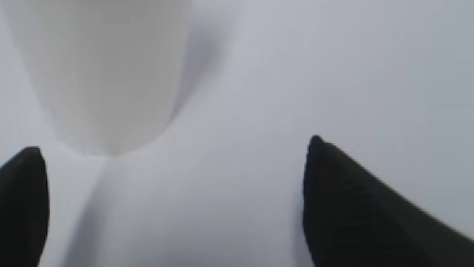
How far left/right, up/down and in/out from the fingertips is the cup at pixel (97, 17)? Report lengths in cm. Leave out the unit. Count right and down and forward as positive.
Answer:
(-2.1, -3.4, +2.7)
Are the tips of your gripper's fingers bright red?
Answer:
No, they're black.
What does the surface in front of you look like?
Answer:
It is a plain, smooth, pale grey or white surface.
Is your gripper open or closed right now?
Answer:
My gripper is open, with a wide gap between its fingers.
